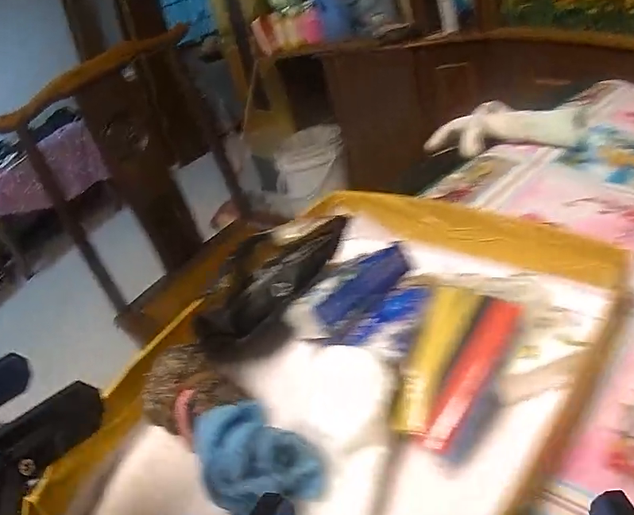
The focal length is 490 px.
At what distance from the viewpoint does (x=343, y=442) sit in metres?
0.199

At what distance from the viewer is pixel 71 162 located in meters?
3.165

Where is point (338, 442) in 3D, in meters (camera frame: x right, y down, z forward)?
(0.007, 0.079, 0.200)

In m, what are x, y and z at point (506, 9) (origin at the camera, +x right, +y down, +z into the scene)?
(0.507, -0.789, 1.290)

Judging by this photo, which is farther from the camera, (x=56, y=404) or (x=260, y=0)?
(x=260, y=0)

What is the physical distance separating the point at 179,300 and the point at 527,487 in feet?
2.877

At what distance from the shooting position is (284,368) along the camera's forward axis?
0.946 ft

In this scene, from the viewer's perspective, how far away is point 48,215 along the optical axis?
3.579 metres

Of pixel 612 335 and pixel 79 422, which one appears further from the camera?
pixel 612 335

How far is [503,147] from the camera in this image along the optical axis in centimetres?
45.5

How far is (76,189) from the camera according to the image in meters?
3.277

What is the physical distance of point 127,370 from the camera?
0.275m

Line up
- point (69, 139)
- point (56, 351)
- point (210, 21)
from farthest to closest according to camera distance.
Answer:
point (210, 21) > point (69, 139) > point (56, 351)

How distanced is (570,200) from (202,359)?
1.004 feet

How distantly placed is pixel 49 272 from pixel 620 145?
3304mm

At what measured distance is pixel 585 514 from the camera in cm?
16.0

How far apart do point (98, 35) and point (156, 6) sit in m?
1.176

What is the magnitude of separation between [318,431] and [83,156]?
139.60 inches

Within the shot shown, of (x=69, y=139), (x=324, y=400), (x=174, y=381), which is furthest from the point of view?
(x=69, y=139)

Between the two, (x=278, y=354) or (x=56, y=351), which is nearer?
(x=278, y=354)

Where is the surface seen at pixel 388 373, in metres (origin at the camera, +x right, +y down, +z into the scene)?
(0.032, 0.052, 0.213)

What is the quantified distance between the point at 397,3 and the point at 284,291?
1.528 meters

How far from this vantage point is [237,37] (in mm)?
2083
